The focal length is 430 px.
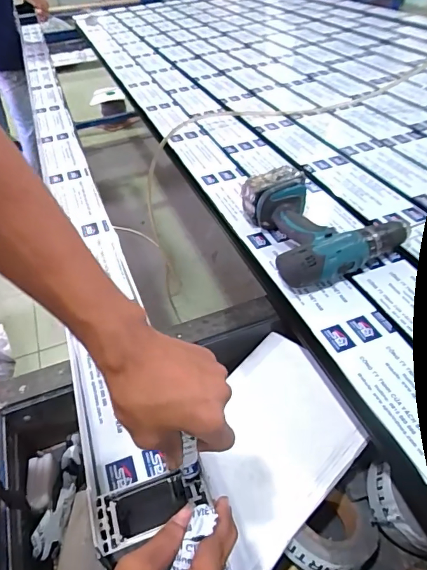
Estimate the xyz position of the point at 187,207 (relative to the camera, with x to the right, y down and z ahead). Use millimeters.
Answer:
(-151, -457, 2531)

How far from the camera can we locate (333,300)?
62.1 cm

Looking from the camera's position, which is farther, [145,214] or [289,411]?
[145,214]

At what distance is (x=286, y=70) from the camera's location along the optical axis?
1.368m

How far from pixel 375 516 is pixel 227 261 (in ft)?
5.148

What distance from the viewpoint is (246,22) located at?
1.864m

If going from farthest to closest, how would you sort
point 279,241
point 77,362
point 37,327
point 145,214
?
1. point 145,214
2. point 37,327
3. point 279,241
4. point 77,362

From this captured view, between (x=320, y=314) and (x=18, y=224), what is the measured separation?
16.99 inches

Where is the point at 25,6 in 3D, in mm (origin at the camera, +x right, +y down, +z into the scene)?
(-931, -1378, 2137)

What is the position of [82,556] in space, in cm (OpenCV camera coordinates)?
(-15.1, 31.4, 50.0)

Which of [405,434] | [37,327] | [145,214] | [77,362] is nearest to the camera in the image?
[405,434]

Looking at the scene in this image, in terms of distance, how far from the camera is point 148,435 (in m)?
0.341

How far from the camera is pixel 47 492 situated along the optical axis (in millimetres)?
573

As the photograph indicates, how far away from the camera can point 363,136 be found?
3.214 ft

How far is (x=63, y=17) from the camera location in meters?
2.440

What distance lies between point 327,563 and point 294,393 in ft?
0.679

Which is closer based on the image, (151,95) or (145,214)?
(151,95)

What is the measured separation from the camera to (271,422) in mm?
597

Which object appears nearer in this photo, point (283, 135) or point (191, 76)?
point (283, 135)

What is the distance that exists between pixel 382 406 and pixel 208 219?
1.915 m

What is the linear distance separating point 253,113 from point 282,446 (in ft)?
2.868

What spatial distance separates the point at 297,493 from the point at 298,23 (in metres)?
1.826

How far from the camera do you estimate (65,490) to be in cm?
58.0
